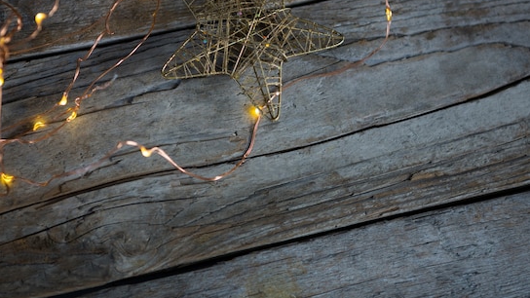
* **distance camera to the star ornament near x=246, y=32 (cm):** 55.0
